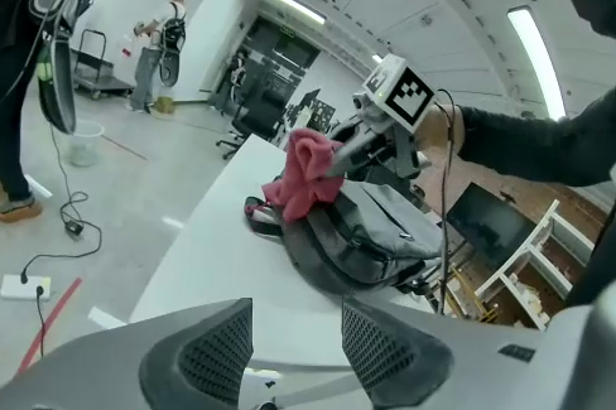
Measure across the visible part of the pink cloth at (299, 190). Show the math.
Real size ≈ 13.9 cm
Endpoints: (284, 221), (327, 139)
Apparent size = sqrt((327 - 284)^2 + (221 - 139)^2) = 93 px
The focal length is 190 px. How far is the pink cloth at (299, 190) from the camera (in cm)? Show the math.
Depth = focal length * real size / apparent size = 190 * 13.9 / 93 = 28.4 cm
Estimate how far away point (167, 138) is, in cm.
190.6
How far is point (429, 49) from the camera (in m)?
2.049
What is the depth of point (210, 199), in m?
0.290
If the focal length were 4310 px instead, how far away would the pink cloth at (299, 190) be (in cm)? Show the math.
Depth = focal length * real size / apparent size = 4310 * 13.9 / 93 = 644.2 cm
